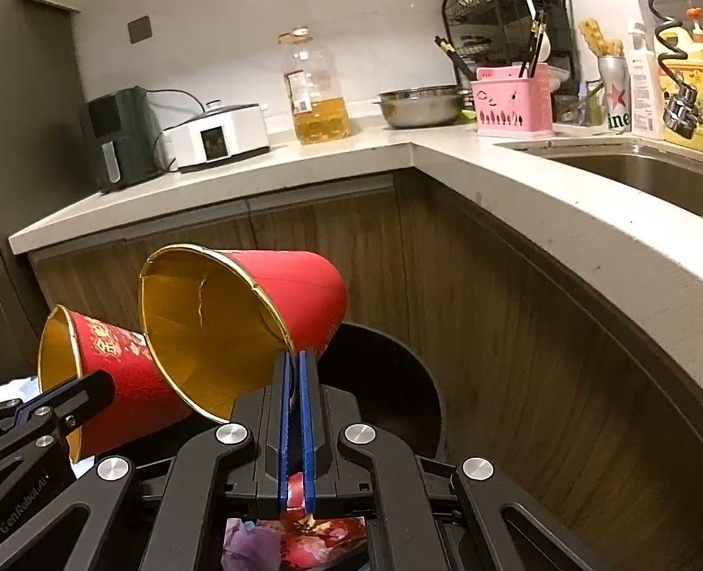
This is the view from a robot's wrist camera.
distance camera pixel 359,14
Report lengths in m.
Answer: Approx. 1.014 meters
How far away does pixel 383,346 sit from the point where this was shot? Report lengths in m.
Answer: Approx. 0.281 meters
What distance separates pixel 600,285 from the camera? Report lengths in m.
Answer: Approx. 0.208 meters
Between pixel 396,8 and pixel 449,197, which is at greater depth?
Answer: Pixel 396,8
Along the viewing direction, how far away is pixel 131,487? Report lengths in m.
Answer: Approx. 0.060 meters
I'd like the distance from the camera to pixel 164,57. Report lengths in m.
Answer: Approx. 0.994 meters
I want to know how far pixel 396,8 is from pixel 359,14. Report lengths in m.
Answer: Approx. 0.132 meters
